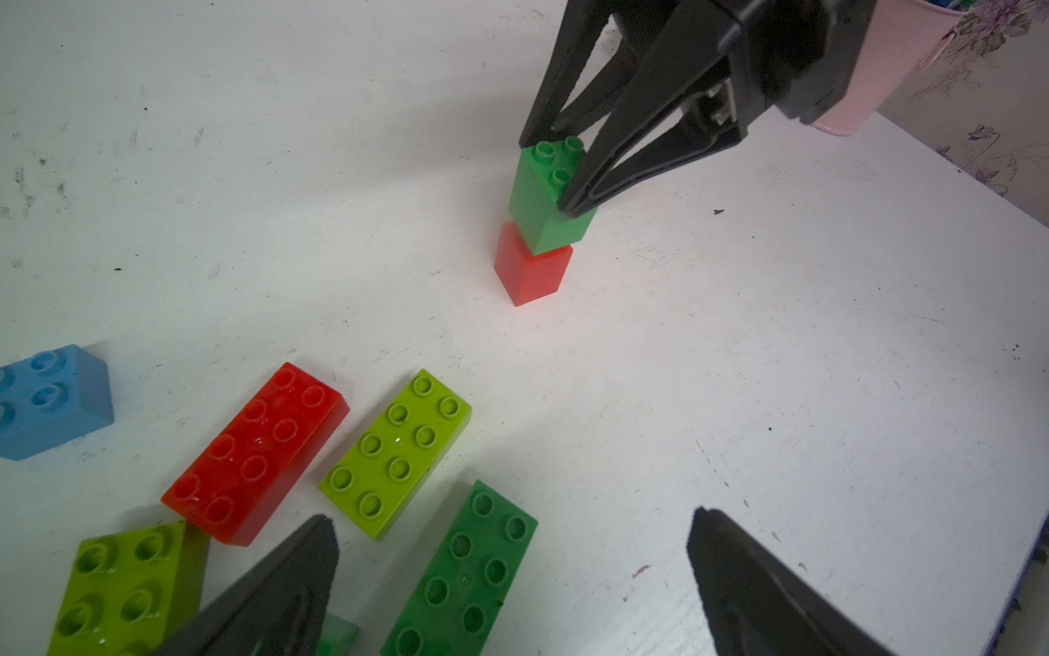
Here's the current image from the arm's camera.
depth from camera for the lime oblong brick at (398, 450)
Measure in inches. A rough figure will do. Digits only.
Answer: 6
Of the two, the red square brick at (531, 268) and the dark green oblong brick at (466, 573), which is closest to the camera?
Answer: dark green oblong brick
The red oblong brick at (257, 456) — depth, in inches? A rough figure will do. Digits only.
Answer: 6
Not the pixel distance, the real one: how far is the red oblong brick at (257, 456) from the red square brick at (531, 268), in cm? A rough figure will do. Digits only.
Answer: 15
